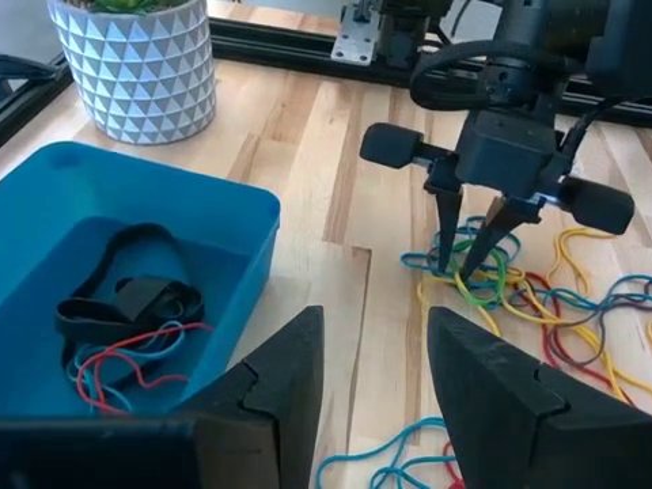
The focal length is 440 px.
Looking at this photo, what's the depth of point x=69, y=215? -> Approximately 36 cm.
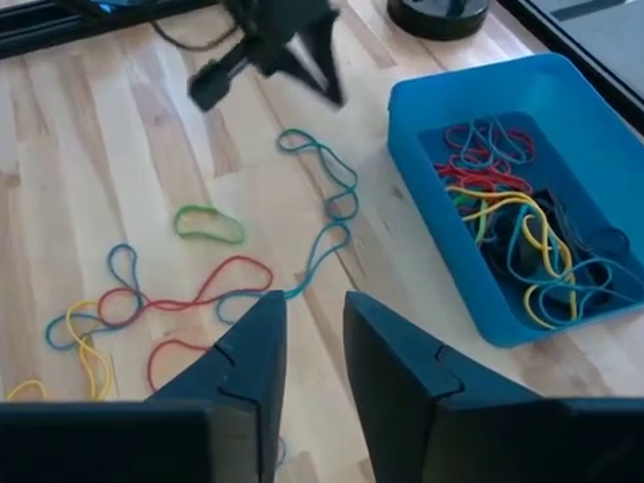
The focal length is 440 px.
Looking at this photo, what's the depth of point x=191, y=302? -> Approximately 37 cm.
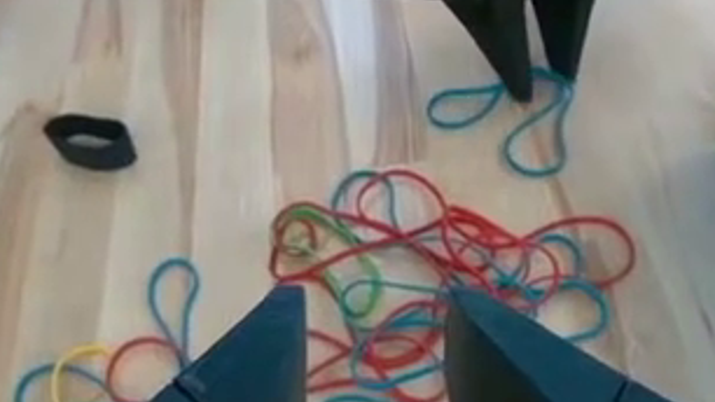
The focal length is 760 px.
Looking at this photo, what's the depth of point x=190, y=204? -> Approximately 41 cm.
